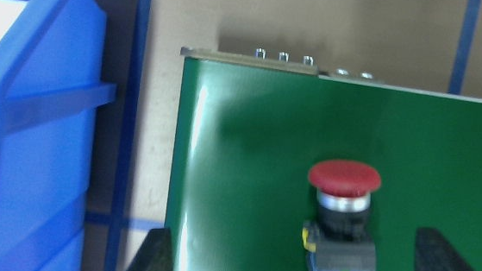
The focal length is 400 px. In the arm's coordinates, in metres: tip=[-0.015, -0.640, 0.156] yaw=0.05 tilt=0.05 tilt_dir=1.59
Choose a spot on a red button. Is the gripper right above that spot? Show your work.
Red button: pixel (339, 177)
Spot straight below the gripper: (287, 179)
Gap right in the image ≈ 0.029 m
Gap up in the image ≈ 0.004 m
Image right, in the arm's axes = (cos(yaw), sin(yaw)) = (cos(0.05), sin(0.05)) = (0.999, 0.050)
Image up, in the arm's axes = (-sin(yaw), cos(yaw)) = (-0.050, 0.999)
Move = gap right × image right + gap up × image up = 0.029 × (0.999, 0.050) + 0.004 × (-0.050, 0.999) = (0.029, 0.005) m
Goal = tip + move = (-0.015, -0.640) + (0.029, 0.005) = (0.014, -0.635) m
Length of the move = √(0.029² + 0.005²) = 0.029 m
Lined up (within 0.02 m)? 0.029 ≥ 0.02, so no
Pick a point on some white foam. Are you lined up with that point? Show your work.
White foam: pixel (3, 10)
Spot straight below the gripper: (287, 179)
Gap right in the image ≈ -0.189 m
Gap up in the image ≈ 0.109 m
Image right, in the arm's axes = (cos(yaw), sin(yaw)) = (cos(0.05), sin(0.05)) = (0.999, 0.050)
Image up, in the arm's axes = (-sin(yaw), cos(yaw)) = (-0.050, 0.999)
Move = gap right × image right + gap up × image up = -0.189 × (0.999, 0.050) + 0.109 × (-0.050, 0.999) = (-0.194, 0.099) m
Goal = tip + move = (-0.015, -0.640) + (-0.194, 0.099) = (-0.209, -0.541) m
Length of the move = √((-0.194)² + 0.099²) = 0.218 m
Lined up (within 0.02 m)? 0.218 ≥ 0.02, so no
